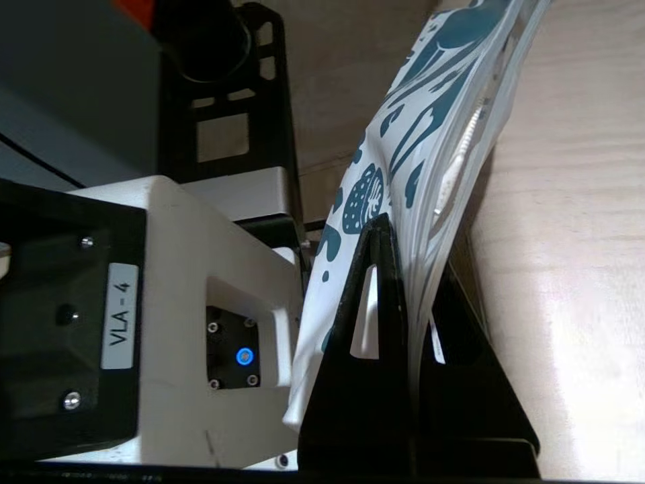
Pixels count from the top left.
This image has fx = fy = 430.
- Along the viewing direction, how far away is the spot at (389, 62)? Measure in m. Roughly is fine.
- The spot at (389, 62) sits about 1.28 m away.
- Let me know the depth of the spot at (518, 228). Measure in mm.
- Approximately 271 mm.
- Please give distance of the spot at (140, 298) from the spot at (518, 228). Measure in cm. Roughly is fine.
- Approximately 22 cm.
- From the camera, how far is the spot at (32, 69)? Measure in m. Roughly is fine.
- 0.77 m.
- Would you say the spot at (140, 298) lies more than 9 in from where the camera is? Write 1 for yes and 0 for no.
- 0
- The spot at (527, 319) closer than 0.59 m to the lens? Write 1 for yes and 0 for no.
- 1
